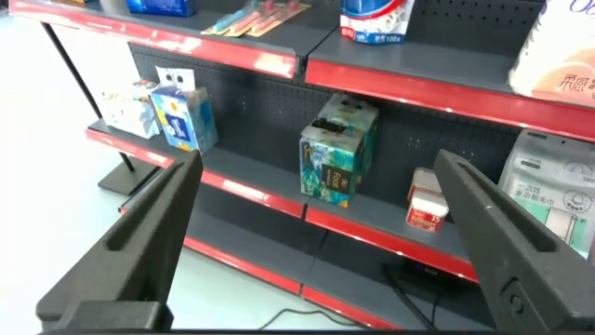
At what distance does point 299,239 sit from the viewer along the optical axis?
1.145 m

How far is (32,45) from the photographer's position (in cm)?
271.3

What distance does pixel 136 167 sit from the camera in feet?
5.358

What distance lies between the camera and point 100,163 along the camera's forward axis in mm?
1693

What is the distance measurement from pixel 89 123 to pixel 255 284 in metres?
1.626

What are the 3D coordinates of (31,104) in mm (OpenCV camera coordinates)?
(-1870, -502, 2118)

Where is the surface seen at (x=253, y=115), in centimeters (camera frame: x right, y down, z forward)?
(-14.5, -20.6, 105.4)

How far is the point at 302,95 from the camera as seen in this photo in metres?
0.912

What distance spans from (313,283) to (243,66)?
2.464ft

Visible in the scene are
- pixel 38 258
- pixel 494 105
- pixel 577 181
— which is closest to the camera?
pixel 494 105

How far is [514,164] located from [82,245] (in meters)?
1.600

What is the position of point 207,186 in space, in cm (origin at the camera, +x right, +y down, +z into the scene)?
(-38.6, 5.2, 133.9)

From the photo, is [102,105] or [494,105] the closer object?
[494,105]

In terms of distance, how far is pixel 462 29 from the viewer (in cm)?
60.5

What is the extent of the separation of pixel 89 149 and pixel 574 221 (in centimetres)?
216.5

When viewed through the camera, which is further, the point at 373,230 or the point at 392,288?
the point at 392,288

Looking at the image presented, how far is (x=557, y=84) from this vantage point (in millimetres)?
388

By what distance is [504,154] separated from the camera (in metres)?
0.755

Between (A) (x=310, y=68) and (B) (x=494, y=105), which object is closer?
(B) (x=494, y=105)

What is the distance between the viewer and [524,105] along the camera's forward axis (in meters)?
0.417

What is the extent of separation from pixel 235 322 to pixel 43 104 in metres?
2.146

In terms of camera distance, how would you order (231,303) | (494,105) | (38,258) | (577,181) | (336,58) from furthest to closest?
(38,258)
(231,303)
(577,181)
(336,58)
(494,105)

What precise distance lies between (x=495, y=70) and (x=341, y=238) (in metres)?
0.797
